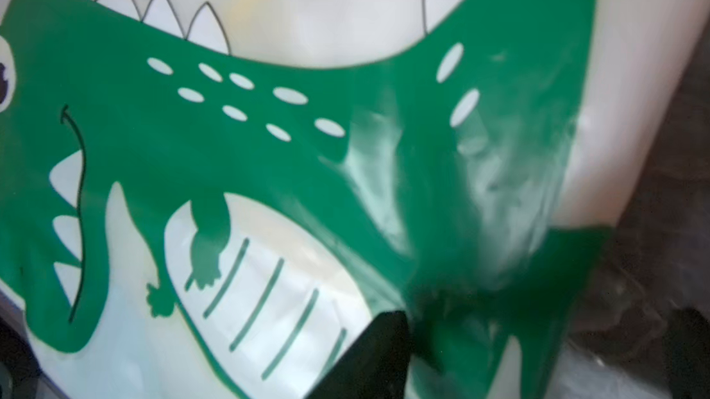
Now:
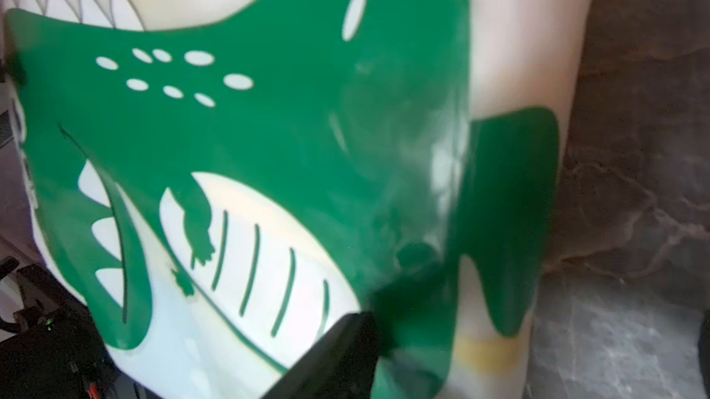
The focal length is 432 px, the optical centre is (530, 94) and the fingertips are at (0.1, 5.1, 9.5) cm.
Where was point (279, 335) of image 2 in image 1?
[271, 379]
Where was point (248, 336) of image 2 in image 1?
[229, 373]
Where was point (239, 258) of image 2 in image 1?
[247, 289]
